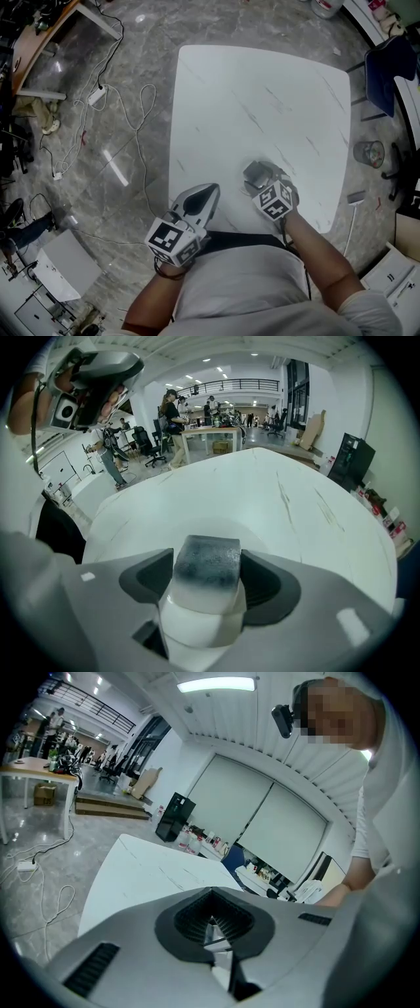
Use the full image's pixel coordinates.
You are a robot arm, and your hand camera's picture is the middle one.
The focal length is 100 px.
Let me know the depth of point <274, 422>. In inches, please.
111.3 inches, roughly.
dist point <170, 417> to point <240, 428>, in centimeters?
I get 122.7 centimeters.
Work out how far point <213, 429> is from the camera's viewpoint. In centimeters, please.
I'd say 134.3 centimeters.
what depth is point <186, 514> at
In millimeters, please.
199 millimeters or so.
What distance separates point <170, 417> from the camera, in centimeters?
Looks like 137.0 centimeters.
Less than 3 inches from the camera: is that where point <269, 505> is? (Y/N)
N
